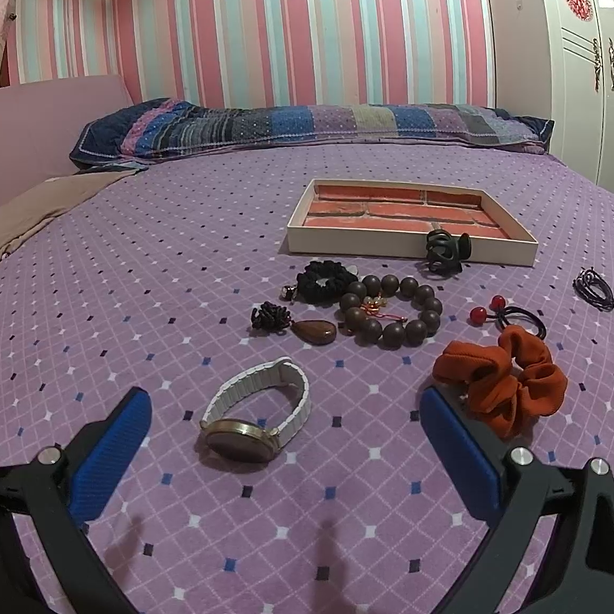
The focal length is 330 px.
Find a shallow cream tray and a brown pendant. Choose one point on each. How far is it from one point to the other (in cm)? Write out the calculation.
Shallow cream tray: at (410, 251), depth: about 37.2 cm
Brown pendant: at (314, 331), depth: about 27.2 cm
Offset across the image: about 15.0 cm
Depth offset = 37.2 - 27.2 = 10.0 cm
Total distance = sqrt(offset across the image^2 + depth offset^2) = sqrt(15.0^2 + 10.0^2) = 18.0 cm
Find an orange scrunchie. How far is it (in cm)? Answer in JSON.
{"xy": [506, 384], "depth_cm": 16.3}
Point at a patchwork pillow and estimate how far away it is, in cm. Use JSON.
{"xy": [309, 125], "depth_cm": 115.3}
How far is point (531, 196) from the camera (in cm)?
57.3
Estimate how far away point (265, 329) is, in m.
0.29
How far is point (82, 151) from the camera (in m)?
1.21
